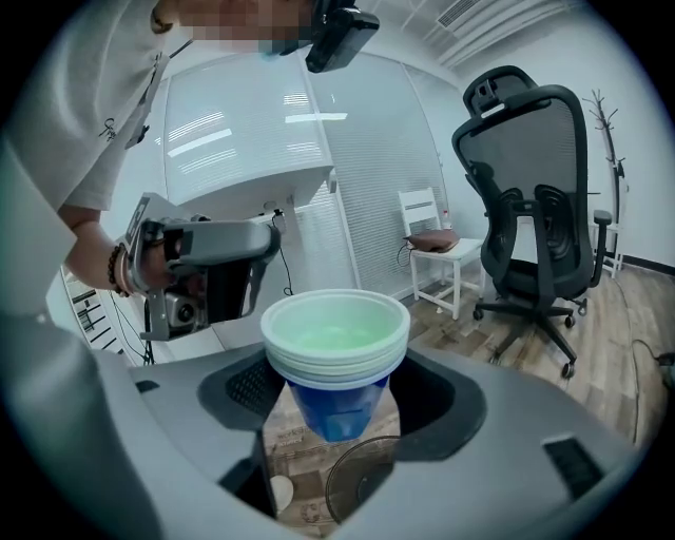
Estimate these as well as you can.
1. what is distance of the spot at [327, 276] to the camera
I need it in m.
The z-distance from the camera to the spot at [327, 276] is 1.080 m.
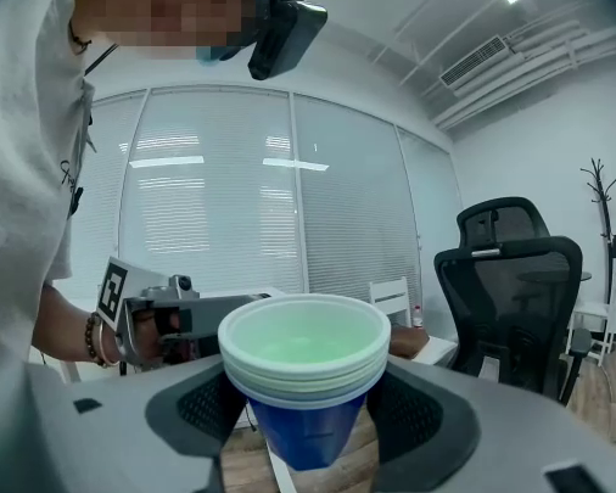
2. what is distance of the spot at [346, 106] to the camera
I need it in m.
The z-distance from the camera to the spot at [346, 106] is 1.438 m.
